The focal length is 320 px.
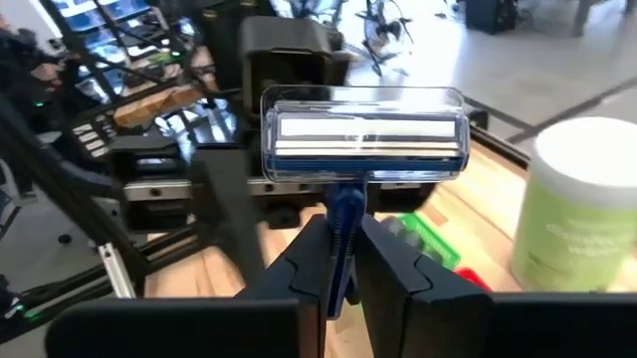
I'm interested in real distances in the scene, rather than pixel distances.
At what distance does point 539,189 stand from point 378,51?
3204 mm

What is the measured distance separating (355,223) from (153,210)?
0.465ft

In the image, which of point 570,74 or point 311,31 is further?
point 570,74

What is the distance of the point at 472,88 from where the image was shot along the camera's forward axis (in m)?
2.516

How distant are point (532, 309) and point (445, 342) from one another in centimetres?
1.9

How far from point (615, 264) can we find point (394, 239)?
0.400m

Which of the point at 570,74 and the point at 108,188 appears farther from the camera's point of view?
the point at 570,74

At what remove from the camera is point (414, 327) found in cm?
6.2

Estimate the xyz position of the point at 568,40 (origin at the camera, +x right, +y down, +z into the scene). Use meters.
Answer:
(2.146, -1.173, 2.731)

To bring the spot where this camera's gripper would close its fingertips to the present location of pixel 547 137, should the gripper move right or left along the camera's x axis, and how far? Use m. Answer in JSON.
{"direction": "right", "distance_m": 0.234}

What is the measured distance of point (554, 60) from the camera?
254.5 centimetres

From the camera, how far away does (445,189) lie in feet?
2.003

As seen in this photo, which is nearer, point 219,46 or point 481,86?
point 219,46

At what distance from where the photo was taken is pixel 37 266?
2.143 metres

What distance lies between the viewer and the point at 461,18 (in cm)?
355.9

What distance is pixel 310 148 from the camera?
86 millimetres

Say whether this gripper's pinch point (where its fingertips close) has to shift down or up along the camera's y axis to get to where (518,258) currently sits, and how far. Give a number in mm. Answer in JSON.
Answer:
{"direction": "down", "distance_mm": 87}

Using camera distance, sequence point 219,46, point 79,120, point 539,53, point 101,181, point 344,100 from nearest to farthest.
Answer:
1. point 344,100
2. point 219,46
3. point 101,181
4. point 79,120
5. point 539,53

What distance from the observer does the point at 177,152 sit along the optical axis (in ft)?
0.591

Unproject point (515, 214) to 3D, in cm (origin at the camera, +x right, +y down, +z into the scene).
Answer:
(32.6, 6.0, 52.9)

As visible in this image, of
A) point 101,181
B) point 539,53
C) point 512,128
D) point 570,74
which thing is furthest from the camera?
point 539,53

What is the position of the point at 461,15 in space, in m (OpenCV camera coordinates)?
(1.595, -1.795, 3.548)

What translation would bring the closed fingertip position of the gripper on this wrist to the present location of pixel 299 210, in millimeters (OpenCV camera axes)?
(-22, 2, 103)

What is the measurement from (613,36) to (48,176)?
12.076 feet

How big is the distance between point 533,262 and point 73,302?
0.766 m

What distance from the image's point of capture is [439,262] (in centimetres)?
44.9

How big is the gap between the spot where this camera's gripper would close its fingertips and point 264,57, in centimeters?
10.0
